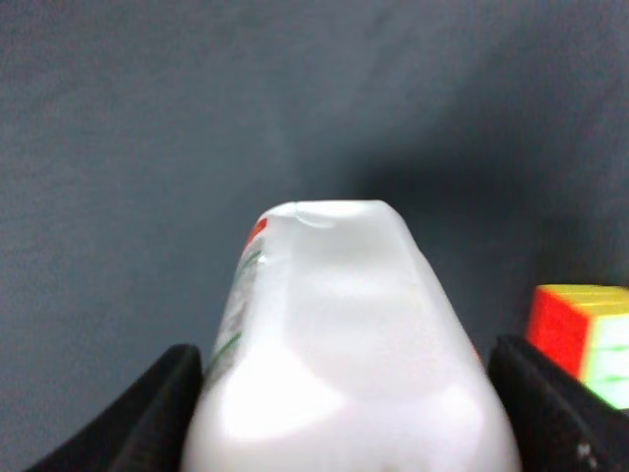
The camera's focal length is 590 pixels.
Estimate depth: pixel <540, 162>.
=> 0.350 m
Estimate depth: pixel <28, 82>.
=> 0.286 m
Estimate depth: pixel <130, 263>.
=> 0.315 m
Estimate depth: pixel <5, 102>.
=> 0.286 m
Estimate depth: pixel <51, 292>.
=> 0.310 m
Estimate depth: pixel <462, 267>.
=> 0.355 m
